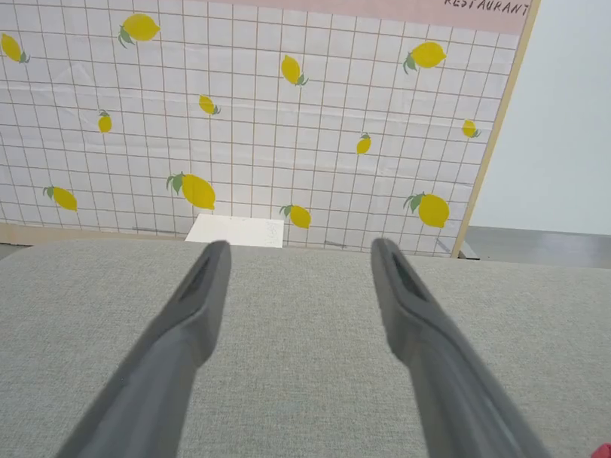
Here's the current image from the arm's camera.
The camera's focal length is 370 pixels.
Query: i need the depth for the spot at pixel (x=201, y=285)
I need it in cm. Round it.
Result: 9
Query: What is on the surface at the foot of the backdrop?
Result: A flat white rectangle lies on the grey surface at the foot of the lemon-patterned backdrop.
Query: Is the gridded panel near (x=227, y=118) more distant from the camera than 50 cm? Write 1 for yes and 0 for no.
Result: 1
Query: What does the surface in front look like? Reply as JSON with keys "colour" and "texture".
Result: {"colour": "grey", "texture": "finely speckled"}
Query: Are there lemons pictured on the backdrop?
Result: Yes, several yellow lemons.
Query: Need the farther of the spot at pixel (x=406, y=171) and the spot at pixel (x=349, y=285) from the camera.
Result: spot at pixel (x=406, y=171)
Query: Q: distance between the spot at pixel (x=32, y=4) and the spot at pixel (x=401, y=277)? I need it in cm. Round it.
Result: 95
